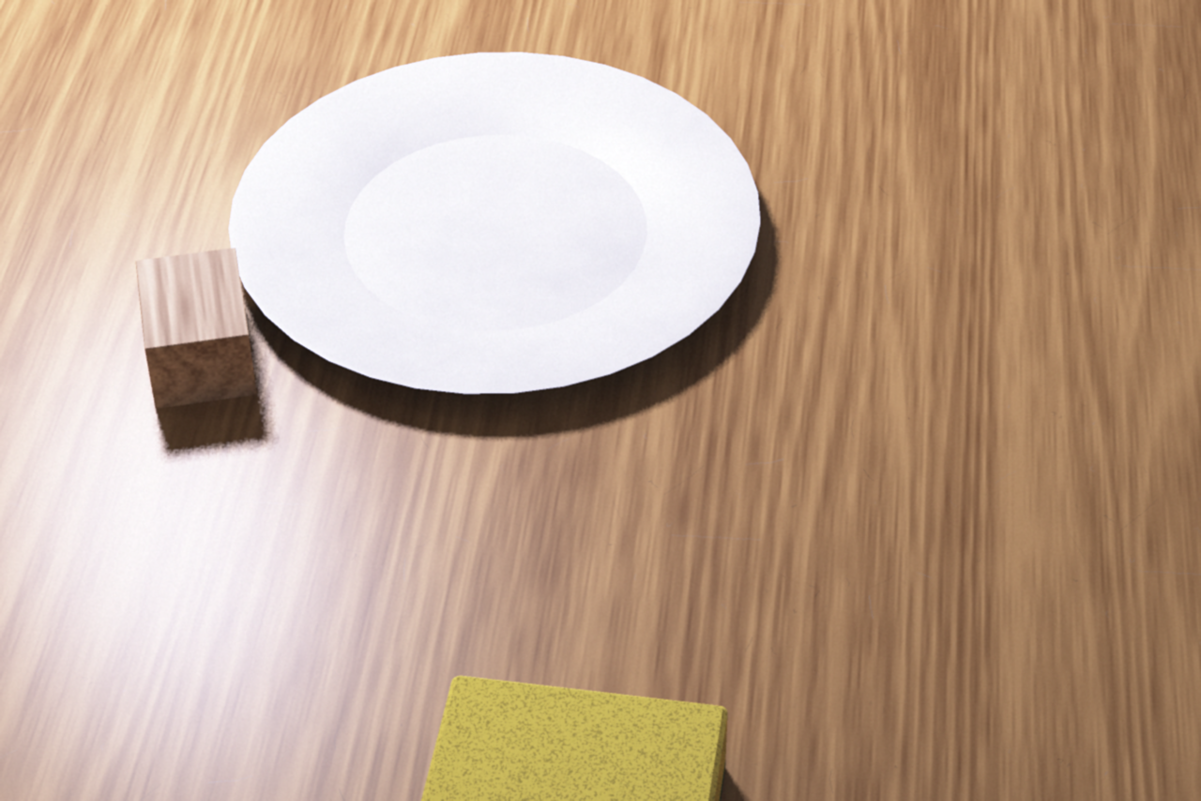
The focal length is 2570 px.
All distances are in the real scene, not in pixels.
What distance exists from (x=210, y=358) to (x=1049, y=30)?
0.492 meters

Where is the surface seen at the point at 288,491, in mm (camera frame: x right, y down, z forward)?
(-135, 39, 1110)

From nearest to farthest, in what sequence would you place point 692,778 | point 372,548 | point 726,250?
point 692,778
point 372,548
point 726,250

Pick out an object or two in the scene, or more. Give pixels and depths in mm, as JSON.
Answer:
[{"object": "plate", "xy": [494, 222], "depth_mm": 1232}]

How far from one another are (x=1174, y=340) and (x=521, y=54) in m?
0.363

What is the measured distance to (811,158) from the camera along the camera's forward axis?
1272 mm

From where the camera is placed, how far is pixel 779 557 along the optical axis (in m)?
1.080

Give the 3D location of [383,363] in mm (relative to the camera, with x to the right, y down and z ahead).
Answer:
(-97, -17, 1147)

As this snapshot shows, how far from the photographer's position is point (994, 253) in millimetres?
1219

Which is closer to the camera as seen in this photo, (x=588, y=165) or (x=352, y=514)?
(x=352, y=514)

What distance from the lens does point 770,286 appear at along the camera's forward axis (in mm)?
1203

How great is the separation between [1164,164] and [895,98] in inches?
5.47

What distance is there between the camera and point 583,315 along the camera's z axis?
1.182m

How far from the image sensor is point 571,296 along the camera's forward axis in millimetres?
1193

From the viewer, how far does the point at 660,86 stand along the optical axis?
4.230ft

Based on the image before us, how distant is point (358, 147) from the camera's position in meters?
1.266

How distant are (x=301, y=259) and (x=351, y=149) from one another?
85mm

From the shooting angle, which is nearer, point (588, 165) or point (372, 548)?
point (372, 548)
